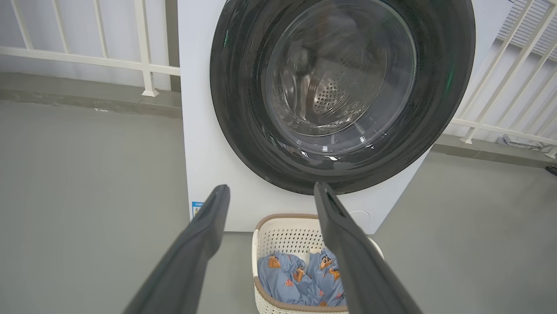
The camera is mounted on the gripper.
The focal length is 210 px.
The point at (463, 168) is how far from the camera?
It's about 1319mm away.

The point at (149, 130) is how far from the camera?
It's about 1019mm away.

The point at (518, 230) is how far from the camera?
It's about 868mm away.

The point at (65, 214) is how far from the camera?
It's about 568mm away.

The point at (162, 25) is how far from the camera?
It's about 1045mm away.

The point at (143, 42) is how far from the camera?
It's about 1044mm away.

